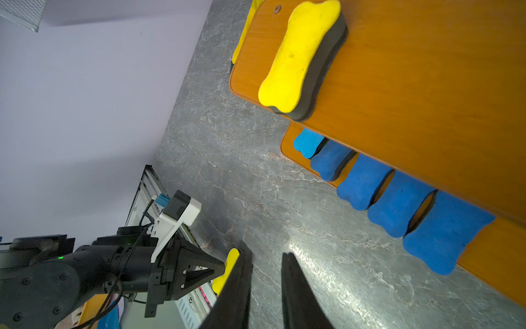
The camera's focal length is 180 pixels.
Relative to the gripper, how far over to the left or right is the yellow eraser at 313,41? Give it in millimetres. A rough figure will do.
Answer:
About 30 mm to the right, I think.
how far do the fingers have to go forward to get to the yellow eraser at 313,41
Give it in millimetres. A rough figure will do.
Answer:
The yellow eraser at 313,41: 72 mm.
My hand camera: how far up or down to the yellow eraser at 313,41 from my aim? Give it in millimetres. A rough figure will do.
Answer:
Around 98 mm up, I think.
